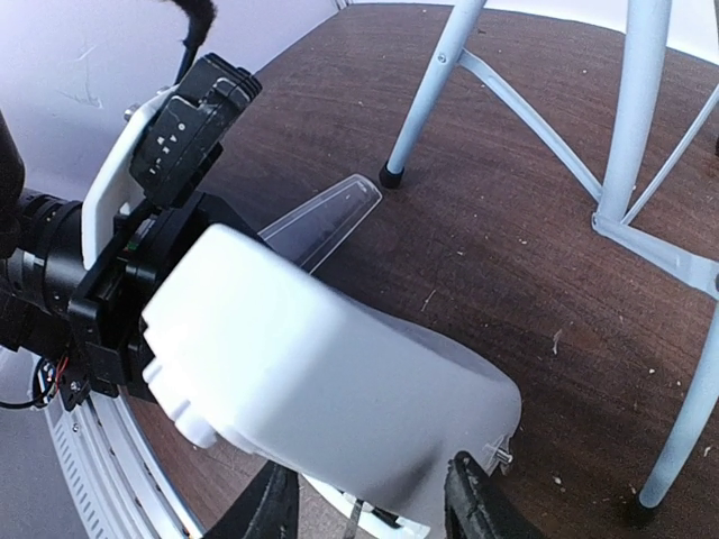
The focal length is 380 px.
Question: Of the two, pixel (267, 157) and pixel (182, 279), which is closest to the camera?
Answer: pixel (182, 279)

Question: Would you say pixel (421, 87) lies more than 0.3 m from where the camera is? True or false?
Answer: False.

Question: Is pixel (348, 108) more than 0.9 m from where the picture was taken? True or false?
Answer: False.

